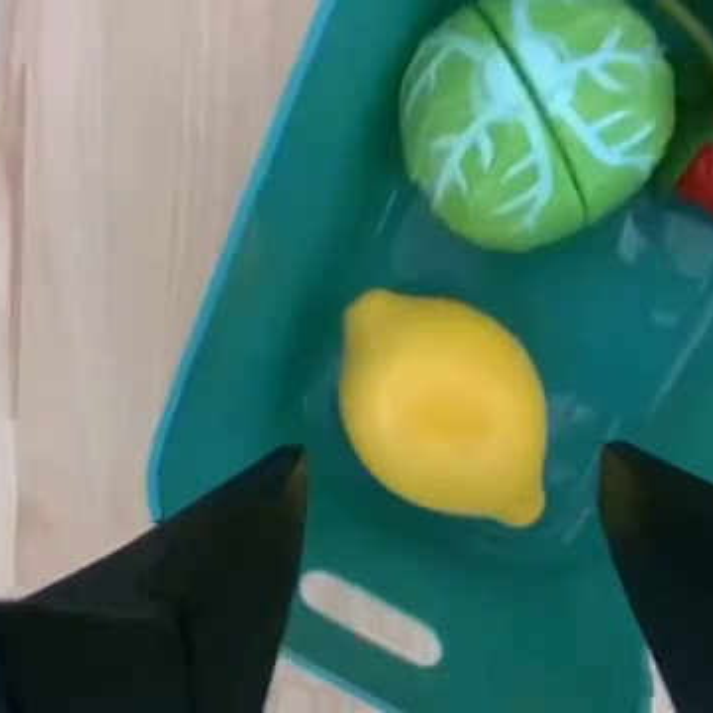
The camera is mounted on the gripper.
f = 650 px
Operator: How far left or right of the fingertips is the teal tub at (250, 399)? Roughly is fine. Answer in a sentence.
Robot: The off-center distance of the teal tub at (250, 399) from the gripper centerline is 4 centimeters left.
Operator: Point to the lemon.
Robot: (444, 414)
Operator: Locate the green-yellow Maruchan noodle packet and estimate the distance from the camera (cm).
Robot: I can't tell, because I don't see any green-yellow Maruchan noodle packet.
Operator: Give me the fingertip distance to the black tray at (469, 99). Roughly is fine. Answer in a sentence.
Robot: There isn't a black tray in this view.
